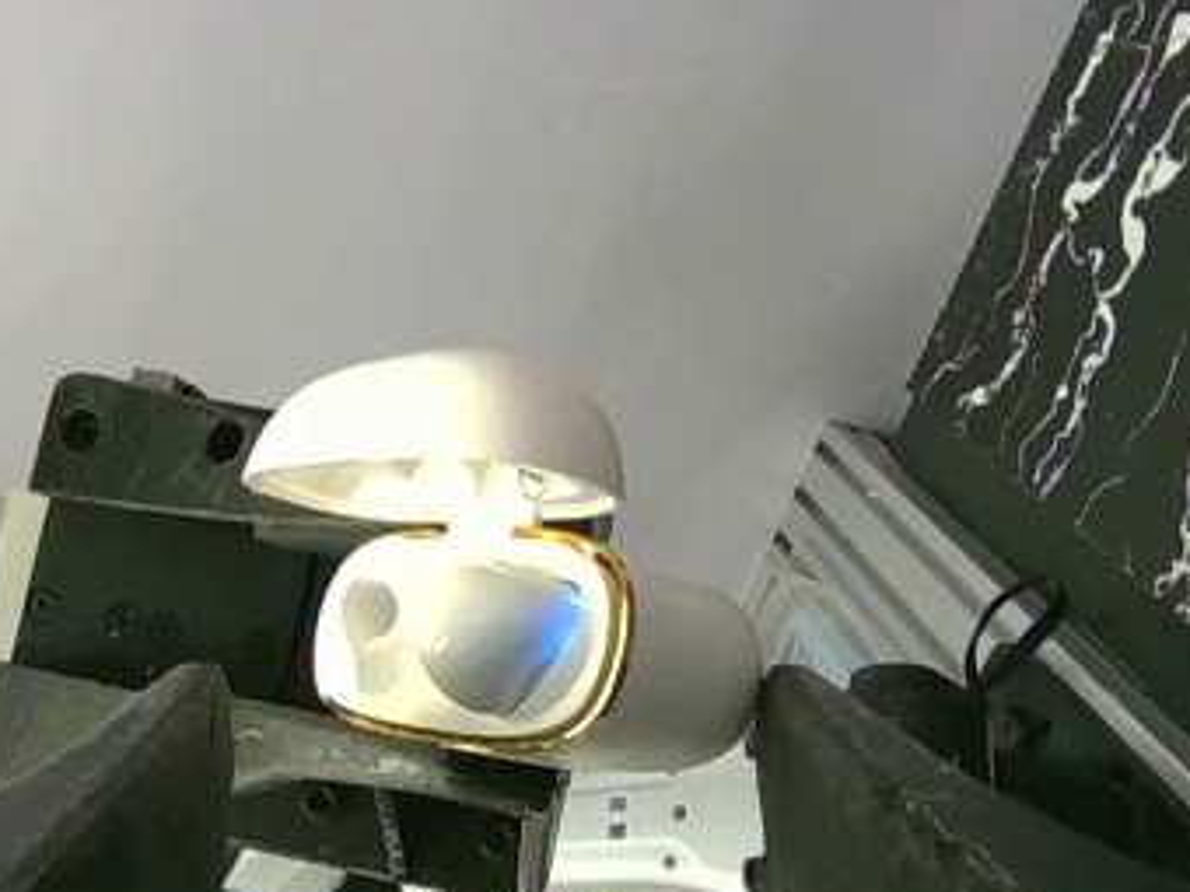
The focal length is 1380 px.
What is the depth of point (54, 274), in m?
0.658
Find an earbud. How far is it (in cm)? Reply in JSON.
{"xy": [505, 634], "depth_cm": 13.3}
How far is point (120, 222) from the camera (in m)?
0.652
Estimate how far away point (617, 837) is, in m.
0.514
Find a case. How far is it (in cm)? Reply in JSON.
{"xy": [680, 655], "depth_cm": 13.3}
